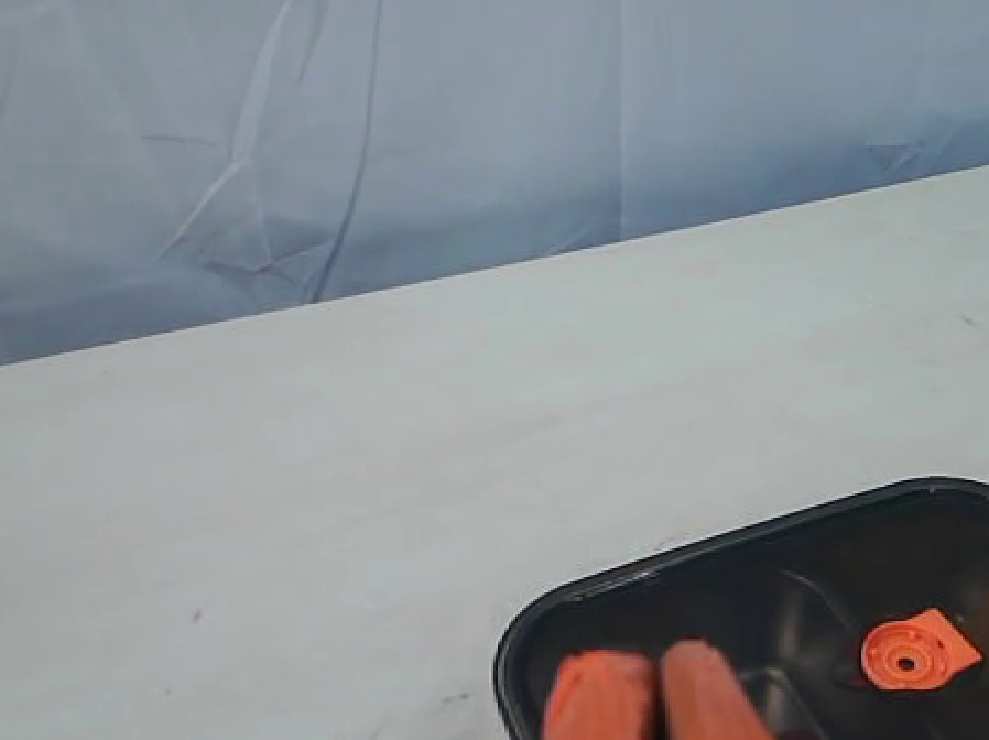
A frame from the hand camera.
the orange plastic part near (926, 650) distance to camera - 36 centimetres.
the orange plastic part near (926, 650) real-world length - 3 centimetres.
